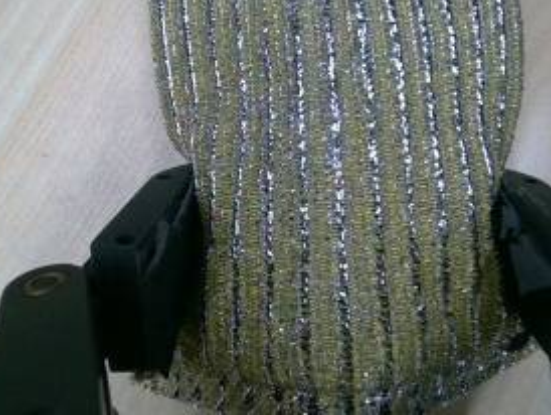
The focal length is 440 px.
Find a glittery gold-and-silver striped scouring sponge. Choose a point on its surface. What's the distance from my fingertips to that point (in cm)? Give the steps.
Where the fingertips would meet: at (341, 202), depth ≈ 11.4 cm
Glittery gold-and-silver striped scouring sponge: at (336, 37), depth ≈ 8.4 cm
Forward = object depth - fingertip depth = 8.4 - 11.4 = -3.0 cm
Right of the fingertips ≈ -0.3 cm
Down from the fingertips ≈ -3.4 cm
Total distance = √(forward² + right² + down²) = √((-3.0)² + (-0.3)² + (-3.4)²) = 4.5 cm
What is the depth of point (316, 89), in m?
0.083
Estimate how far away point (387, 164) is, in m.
0.080
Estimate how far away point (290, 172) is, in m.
0.081
